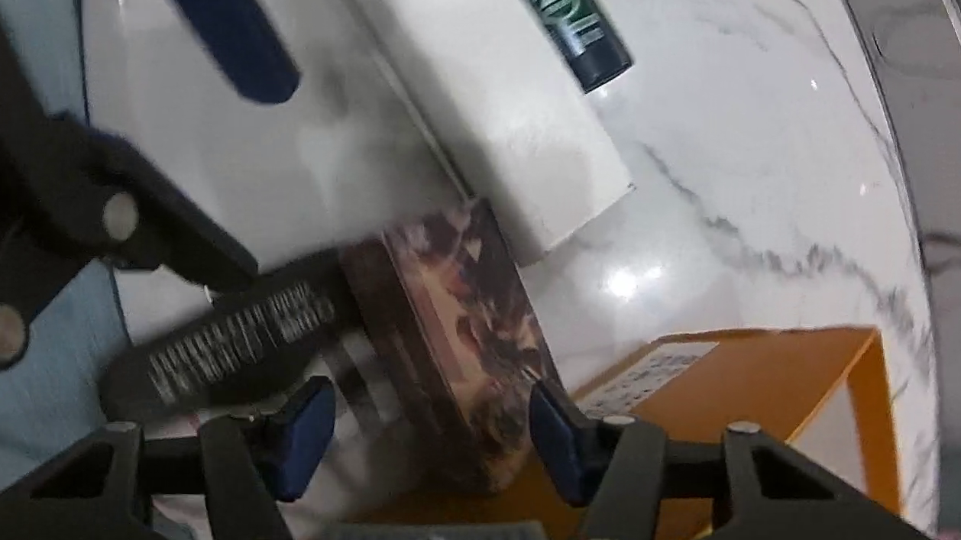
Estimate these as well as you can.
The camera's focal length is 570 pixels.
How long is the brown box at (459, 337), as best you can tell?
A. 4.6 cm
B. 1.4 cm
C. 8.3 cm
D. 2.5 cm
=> C.
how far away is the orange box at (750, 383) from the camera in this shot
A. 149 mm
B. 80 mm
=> A.
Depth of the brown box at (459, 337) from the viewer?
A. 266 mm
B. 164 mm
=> B.
